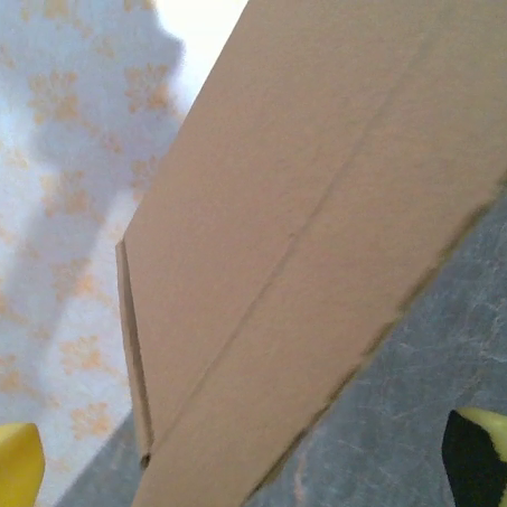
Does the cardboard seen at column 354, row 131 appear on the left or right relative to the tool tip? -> right
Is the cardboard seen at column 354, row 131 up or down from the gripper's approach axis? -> up
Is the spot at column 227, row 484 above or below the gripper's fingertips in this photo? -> below
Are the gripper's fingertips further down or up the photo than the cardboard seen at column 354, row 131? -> down
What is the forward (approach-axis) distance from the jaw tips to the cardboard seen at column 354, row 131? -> 0.6 inches
